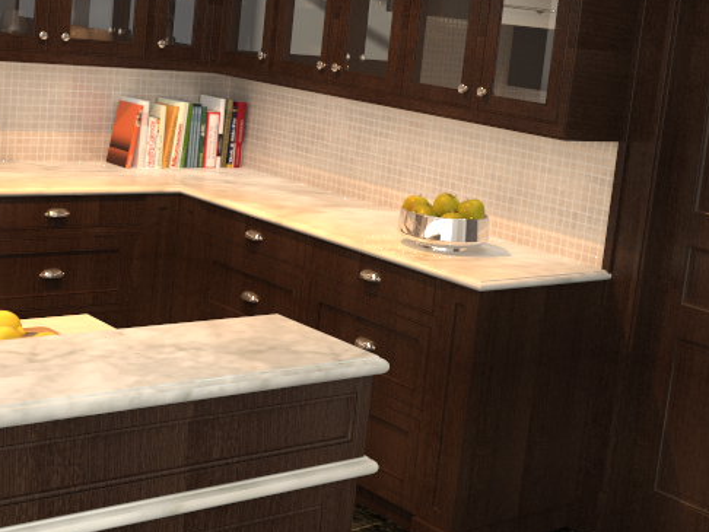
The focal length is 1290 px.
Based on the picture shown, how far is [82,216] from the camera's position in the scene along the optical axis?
192 inches

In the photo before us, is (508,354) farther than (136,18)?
No

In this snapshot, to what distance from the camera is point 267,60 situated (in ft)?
17.0

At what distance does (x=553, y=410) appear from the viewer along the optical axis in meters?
4.26

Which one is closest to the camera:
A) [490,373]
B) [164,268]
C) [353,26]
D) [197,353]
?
[197,353]

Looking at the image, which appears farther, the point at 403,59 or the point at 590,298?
the point at 403,59

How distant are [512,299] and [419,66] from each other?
986 millimetres

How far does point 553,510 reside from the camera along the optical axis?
14.4ft

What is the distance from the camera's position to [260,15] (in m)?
5.20

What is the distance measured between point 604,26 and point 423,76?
0.72 meters

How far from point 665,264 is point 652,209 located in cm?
20

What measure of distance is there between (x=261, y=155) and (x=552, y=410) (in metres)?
2.07

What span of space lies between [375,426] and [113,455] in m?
2.42

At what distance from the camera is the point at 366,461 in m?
2.28

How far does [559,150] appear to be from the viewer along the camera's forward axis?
4.41 meters

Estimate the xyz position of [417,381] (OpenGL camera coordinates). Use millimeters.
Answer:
(203, -367, -4135)

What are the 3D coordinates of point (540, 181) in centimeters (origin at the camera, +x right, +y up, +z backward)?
(65, 30, -449)

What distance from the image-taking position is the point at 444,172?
4.85 m

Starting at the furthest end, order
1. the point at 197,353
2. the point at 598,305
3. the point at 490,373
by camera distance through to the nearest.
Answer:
1. the point at 598,305
2. the point at 490,373
3. the point at 197,353

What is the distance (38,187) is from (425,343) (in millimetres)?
1616

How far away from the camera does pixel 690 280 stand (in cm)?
415

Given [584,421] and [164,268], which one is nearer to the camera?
[584,421]

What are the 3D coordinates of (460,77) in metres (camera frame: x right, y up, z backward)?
(0.36, 0.64, -4.35)
